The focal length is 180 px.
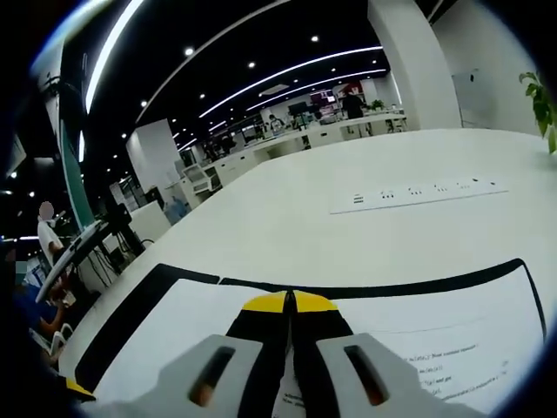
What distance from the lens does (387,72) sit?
422.7cm

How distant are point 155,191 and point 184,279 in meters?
4.571

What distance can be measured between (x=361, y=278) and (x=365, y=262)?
1.8 centimetres

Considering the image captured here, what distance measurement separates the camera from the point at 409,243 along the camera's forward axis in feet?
0.453

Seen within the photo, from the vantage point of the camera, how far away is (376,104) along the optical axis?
13.286 ft

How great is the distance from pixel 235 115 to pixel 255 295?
6176 millimetres

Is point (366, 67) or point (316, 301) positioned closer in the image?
point (316, 301)

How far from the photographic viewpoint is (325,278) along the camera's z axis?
14.4cm

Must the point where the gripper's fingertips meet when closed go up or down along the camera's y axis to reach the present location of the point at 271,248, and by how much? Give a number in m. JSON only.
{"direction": "up", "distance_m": 0.022}

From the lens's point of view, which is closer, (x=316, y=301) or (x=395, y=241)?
(x=316, y=301)

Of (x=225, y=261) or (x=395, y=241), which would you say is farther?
(x=225, y=261)

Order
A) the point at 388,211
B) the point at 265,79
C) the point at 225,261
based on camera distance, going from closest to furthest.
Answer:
the point at 388,211
the point at 225,261
the point at 265,79

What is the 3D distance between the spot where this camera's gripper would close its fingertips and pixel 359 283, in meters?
0.053

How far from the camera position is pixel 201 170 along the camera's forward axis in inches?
110.09

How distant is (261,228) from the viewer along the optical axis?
263mm

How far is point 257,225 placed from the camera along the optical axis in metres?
0.279

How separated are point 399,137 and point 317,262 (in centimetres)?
62.2

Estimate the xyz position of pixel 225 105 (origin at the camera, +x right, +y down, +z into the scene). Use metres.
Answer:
(-1.877, -3.394, 4.848)

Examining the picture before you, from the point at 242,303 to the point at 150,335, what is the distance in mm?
119

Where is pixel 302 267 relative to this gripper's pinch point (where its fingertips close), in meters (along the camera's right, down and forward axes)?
(0.012, -0.012, 0.039)

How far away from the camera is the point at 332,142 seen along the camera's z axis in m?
1.894

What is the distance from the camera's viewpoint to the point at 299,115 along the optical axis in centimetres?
486.3

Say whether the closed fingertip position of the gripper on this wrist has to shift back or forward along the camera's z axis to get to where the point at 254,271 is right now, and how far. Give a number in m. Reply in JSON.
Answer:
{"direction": "forward", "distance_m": 0.057}

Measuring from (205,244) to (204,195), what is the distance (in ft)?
10.212

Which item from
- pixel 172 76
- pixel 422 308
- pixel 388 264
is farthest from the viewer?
pixel 172 76

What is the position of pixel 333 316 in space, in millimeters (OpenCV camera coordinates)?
(24, 50, 78)

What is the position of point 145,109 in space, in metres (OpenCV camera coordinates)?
(-2.971, -2.221, 2.570)
